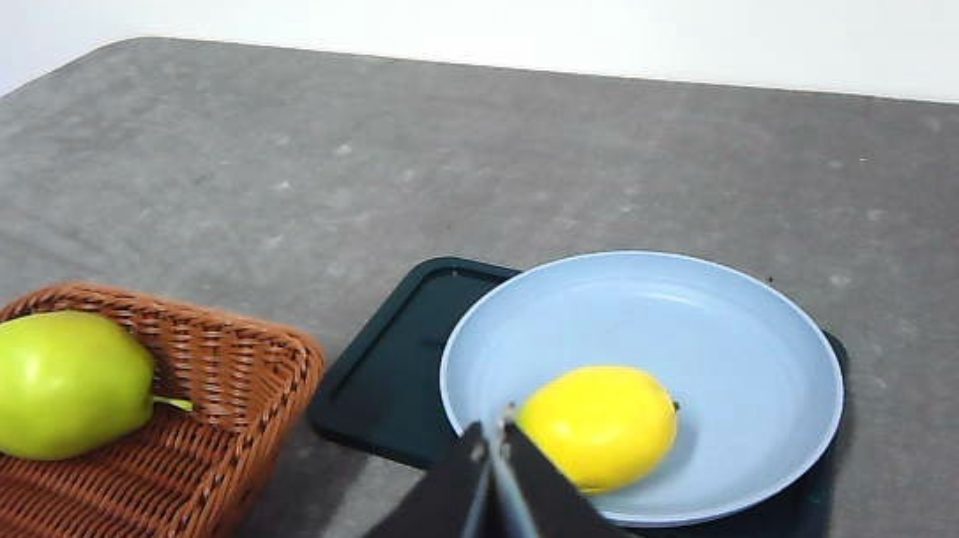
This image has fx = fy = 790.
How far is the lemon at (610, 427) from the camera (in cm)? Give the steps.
Physical span ≈ 5.5 cm
Edges: (562, 376), (650, 470)
Span in pixels = √((650 - 562)² + (470 - 376)²) = 129 px
Depth = focal length × physical span / span in pixels = 790 × 5.5 / 129 = 33.7 cm
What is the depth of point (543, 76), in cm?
77.5
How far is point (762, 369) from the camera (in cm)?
41.6
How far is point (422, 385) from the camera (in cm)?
44.0
